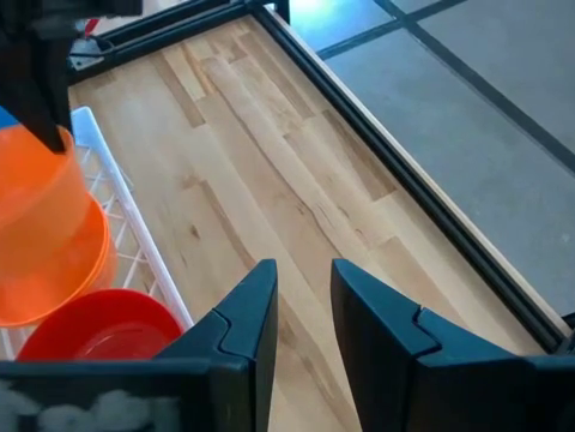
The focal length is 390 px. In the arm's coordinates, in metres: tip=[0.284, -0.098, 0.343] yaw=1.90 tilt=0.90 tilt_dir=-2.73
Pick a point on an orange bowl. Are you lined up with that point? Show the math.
Orange bowl: pixel (14, 304)
Where the gripper would land if it went straight down: (317, 400)
Error right in the image ≈ -0.212 m
Error up in the image ≈ 0.044 m
Image right, in the arm's axes = (cos(yaw), sin(yaw)) = (cos(1.90), sin(1.90)) = (-0.323, 0.946)
Image up, in the arm's axes = (-sin(yaw), cos(yaw)) = (-0.946, -0.323)
Move = error right × image right + error up × image up = -0.212 × (-0.323, 0.946) + 0.044 × (-0.946, -0.323) = (0.027, -0.215) m
Goal = tip + move = (0.284, -0.098) + (0.027, -0.215) = (0.311, -0.313) m
Length of the move = √(0.027² + (-0.215)²) = 0.217 m
Lined up (within 0.02 m)? 0.217 ≥ 0.02, so no
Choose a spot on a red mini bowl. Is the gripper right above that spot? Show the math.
Red mini bowl: pixel (115, 325)
Where the gripper would land if it went straight down: (317, 400)
Error right in the image ≈ -0.151 m
Error up in the image ≈ 0.037 m
Image right, in the arm's axes = (cos(yaw), sin(yaw)) = (cos(1.90), sin(1.90)) = (-0.323, 0.946)
Image up, in the arm's axes = (-sin(yaw), cos(yaw)) = (-0.946, -0.323)
Move = error right × image right + error up × image up = -0.151 × (-0.323, 0.946) + 0.037 × (-0.946, -0.323) = (0.014, -0.155) m
Goal = tip + move = (0.284, -0.098) + (0.014, -0.155) = (0.298, -0.253) m
Length of the move = √(0.014² + (-0.155)²) = 0.156 m
Lined up (within 0.02 m)? 0.156 ≥ 0.02, so no
